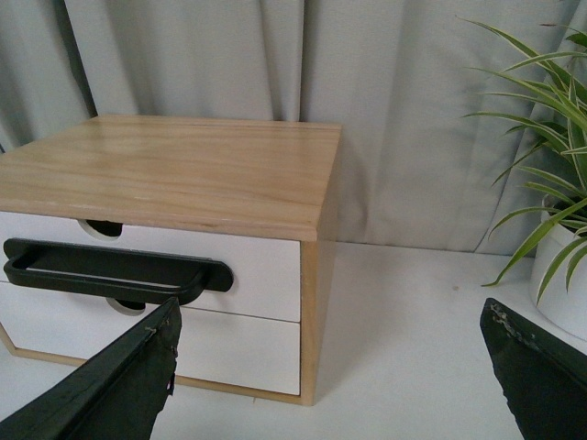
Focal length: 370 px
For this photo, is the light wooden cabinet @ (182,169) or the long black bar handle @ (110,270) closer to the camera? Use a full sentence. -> Depth-wise, of the light wooden cabinet @ (182,169) and the long black bar handle @ (110,270), the nearer is the long black bar handle.
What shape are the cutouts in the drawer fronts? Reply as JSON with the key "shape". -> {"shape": "semicircle"}
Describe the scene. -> A small wooden cabinet with white drawer fronts and a black bar handle sits on a white surface. A green striped-leaf plant in a white pot stands on the right, and pale curtains hang behind. Two dark gripper fingers reach in from the lower edge.
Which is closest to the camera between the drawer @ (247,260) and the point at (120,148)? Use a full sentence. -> Of the drawer @ (247,260) and the point at (120,148), the shallower in depth is the drawer @ (247,260).
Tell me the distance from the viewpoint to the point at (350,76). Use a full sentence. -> The point at (350,76) lies at roughly 456 millimetres from the camera.
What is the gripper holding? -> Nothing; it's open and empty.
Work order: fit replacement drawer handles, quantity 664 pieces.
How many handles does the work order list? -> The work order lists 664 pieces.
